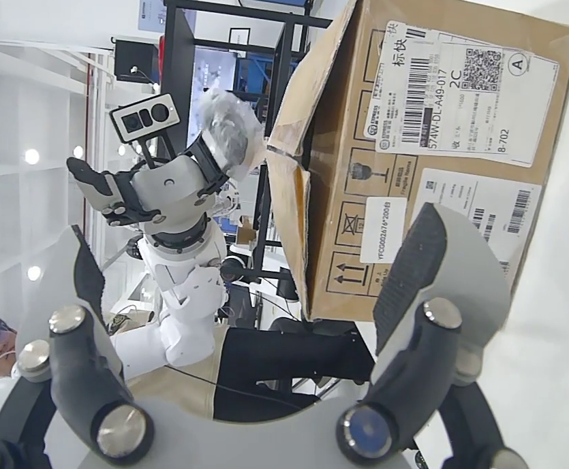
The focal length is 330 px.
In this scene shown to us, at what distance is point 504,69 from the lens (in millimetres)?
217

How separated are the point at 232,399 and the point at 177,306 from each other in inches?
25.28

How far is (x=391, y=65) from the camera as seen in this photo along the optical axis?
8.24 inches

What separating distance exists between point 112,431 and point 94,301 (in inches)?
1.67

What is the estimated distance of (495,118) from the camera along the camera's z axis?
0.228 m

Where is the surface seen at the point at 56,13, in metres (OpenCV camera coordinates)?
(-2.321, -2.208, 2.835)

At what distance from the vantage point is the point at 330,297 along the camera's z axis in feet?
0.858

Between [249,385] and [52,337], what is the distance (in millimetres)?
1054

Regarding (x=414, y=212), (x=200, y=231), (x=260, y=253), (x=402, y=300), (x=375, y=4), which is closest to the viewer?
(x=402, y=300)

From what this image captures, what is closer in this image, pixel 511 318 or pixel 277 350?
pixel 511 318

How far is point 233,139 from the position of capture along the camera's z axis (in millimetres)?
257

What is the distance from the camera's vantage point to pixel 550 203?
24.5cm

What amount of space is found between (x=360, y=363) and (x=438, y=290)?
1147mm

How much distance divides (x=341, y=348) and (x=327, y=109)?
100.1 centimetres

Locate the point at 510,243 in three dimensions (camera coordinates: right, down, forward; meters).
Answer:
(0.171, 0.007, 0.260)

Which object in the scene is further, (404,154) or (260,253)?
(260,253)

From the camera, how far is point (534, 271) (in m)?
0.258

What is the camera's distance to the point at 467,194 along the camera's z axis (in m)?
0.245

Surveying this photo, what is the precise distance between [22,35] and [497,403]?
4.482 m

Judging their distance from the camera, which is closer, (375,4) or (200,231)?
(375,4)

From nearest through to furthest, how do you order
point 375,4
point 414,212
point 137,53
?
point 375,4 → point 414,212 → point 137,53

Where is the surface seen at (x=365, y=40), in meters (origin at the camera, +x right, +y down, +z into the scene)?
(0.053, -0.126, 0.203)

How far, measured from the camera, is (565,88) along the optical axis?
22.4cm
